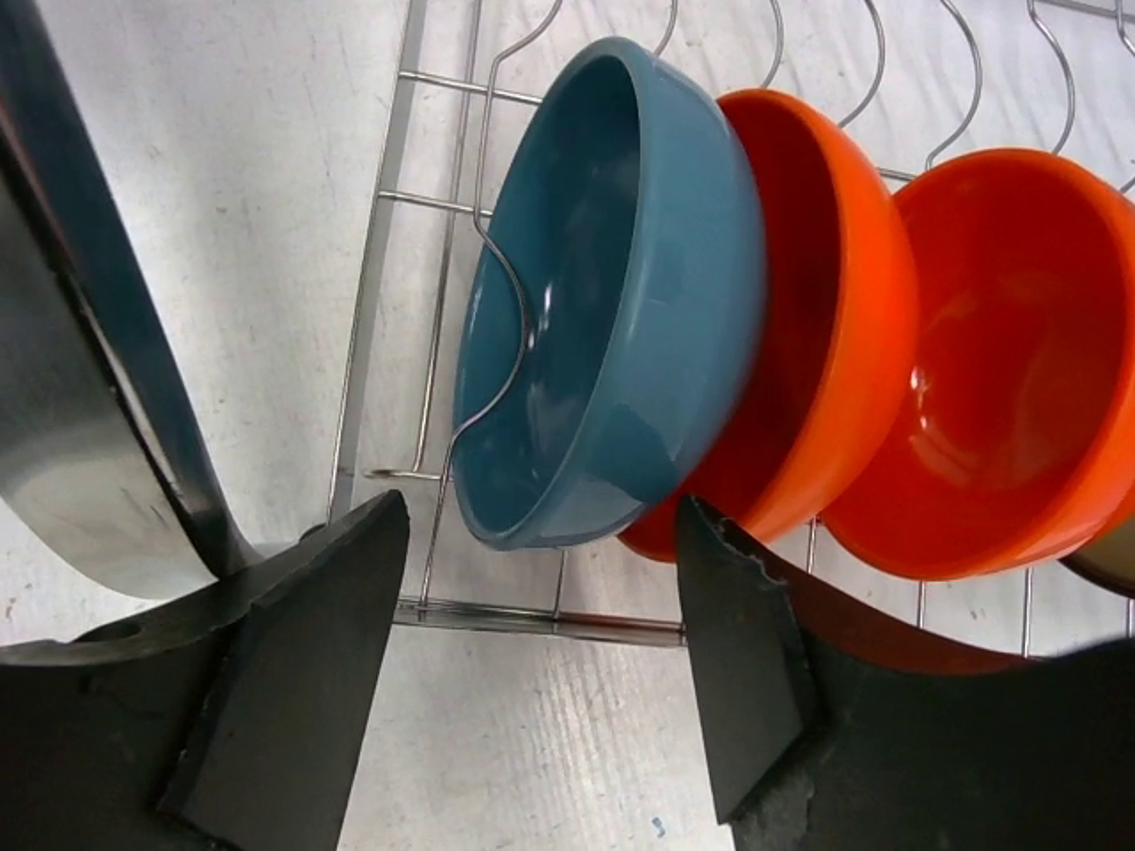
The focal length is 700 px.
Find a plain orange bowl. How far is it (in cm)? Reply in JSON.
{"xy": [1002, 465], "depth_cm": 18.8}
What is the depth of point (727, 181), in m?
0.126
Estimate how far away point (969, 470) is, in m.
0.195
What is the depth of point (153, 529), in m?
0.081
